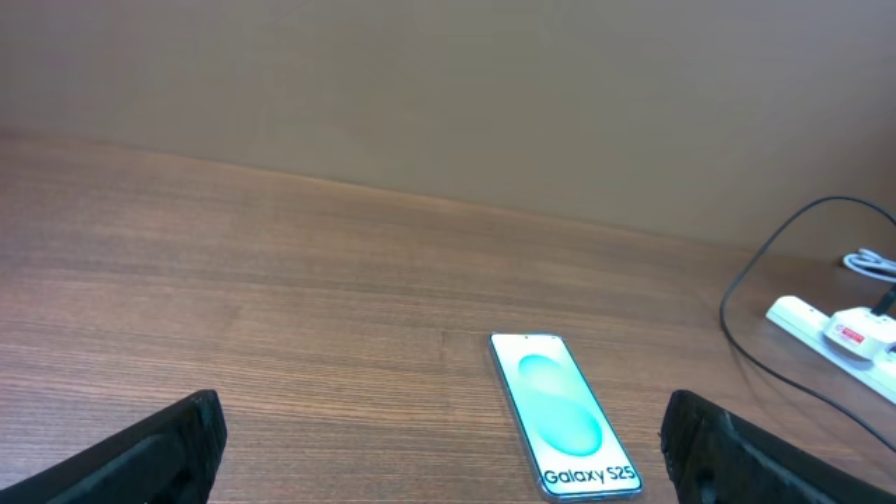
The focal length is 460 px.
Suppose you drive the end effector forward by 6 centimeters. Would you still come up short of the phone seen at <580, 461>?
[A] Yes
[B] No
[A]
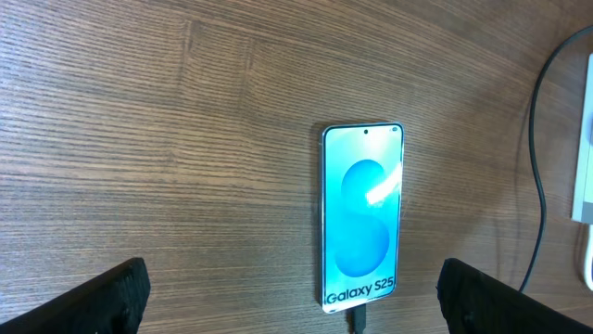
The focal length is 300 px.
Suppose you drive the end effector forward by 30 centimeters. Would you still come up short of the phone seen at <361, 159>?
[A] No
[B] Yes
[A]
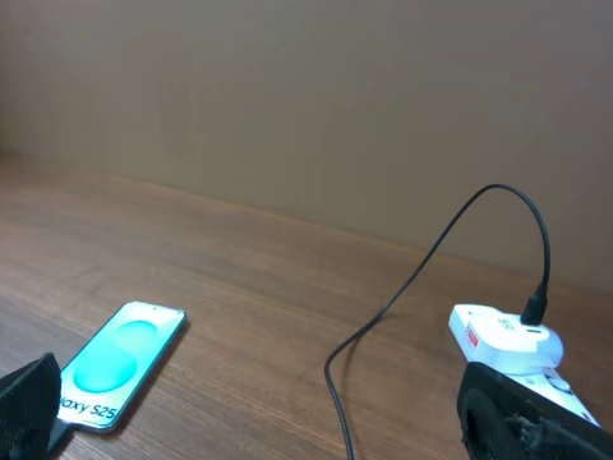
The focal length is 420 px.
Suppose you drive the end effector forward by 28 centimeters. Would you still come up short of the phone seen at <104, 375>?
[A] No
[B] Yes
[A]
